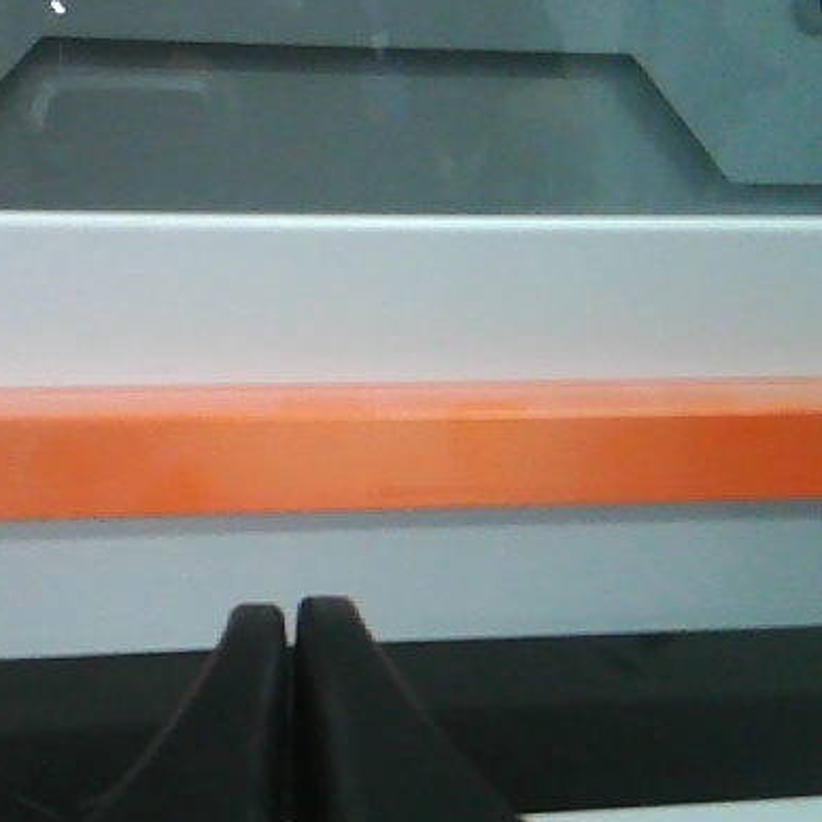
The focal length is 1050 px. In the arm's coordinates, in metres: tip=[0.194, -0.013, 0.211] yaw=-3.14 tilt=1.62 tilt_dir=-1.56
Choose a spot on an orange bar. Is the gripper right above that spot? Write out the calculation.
Orange bar: pixel (109, 453)
Spot straight below the gripper: (291, 754)
Gap right in the image ≈ -0.036 m
Gap up in the image ≈ 0.095 m
Image right, in the arm's axes = (cos(yaw), sin(yaw)) = (cos(-3.14), sin(-3.14)) = (-1.000, -0.002)
Image up, in the arm's axes = (-sin(yaw), cos(yaw)) = (0.002, -1.000)
Move = gap right * image right + gap up * image up = -0.036 * (-1.000, -0.002) + 0.095 * (0.002, -1.000) = (0.036, -0.095) m
New position = tip + move = (0.194, -0.013) + (0.036, -0.095) = (0.230, -0.108) m
Length of the move = sqrt(0.036^2 + (-0.095)^2) = 0.102 m
Lined up (within 0.02 m)? 0.102 >= 0.02, so no
